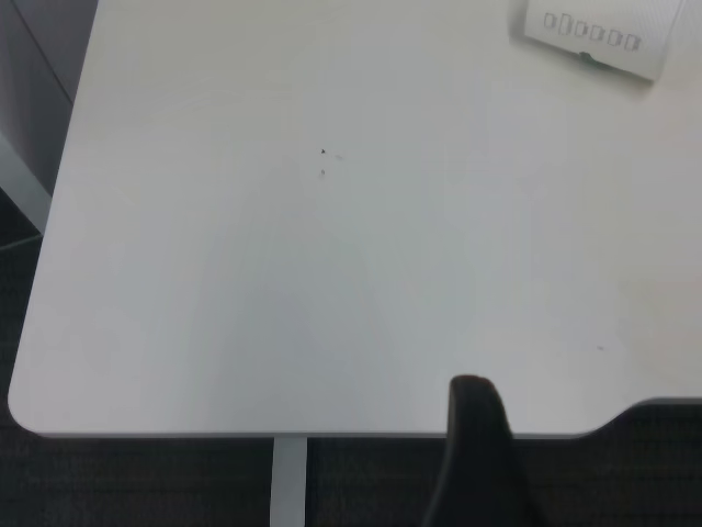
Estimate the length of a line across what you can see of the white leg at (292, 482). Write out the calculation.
Real size ≈ 6.3 cm
Endpoints: (272, 481), (305, 483)
Size in pixels = √((305 - 272)² + (483 - 481)²) = 33 px
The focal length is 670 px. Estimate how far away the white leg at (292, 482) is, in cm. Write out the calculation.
Distance = focal length × real size / size in pixels = 670 × 6.3 / 33 = 127.9 cm
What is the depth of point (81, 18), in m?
0.71
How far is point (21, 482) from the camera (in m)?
1.33
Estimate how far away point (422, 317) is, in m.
0.51
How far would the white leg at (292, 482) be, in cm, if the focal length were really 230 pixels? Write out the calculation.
Distance = focal length × real size / size in pixels = 230 × 6.3 / 33 = 43.9 cm
